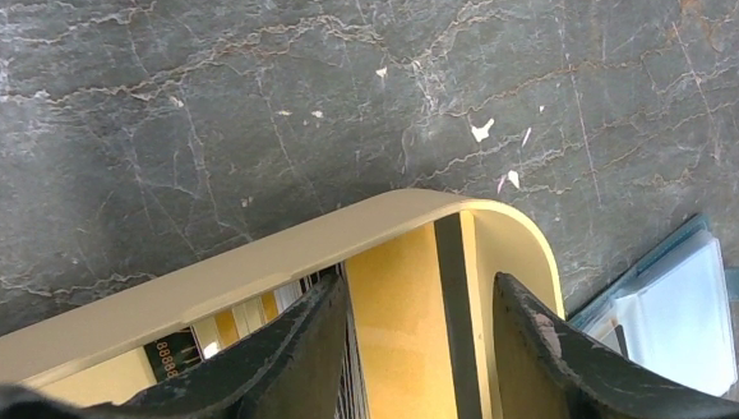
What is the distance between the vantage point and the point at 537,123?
21.6 centimetres

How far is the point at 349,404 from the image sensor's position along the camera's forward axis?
0.509 feet

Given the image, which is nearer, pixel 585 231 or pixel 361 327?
pixel 361 327

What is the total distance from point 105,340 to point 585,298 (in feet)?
0.653

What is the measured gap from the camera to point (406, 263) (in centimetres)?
16.2

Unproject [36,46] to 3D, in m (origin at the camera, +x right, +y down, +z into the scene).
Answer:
(-0.079, -0.039, 0.140)

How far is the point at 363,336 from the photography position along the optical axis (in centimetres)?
15.4

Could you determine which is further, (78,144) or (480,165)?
(480,165)

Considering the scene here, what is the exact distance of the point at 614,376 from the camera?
3.06 inches

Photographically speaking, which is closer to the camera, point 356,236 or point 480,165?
point 356,236

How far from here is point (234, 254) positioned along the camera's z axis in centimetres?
15.9

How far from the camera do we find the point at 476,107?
0.659ft

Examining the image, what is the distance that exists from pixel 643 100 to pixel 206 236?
199mm

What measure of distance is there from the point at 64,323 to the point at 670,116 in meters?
0.257

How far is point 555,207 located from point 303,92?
0.390 feet

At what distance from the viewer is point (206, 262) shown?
15.9 cm

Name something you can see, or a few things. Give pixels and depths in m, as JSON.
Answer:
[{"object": "tan tray", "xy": [257, 274], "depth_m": 0.138}, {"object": "yellow card", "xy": [403, 408], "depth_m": 0.165}]

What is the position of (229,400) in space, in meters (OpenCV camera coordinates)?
(-0.018, 0.025, 0.072)
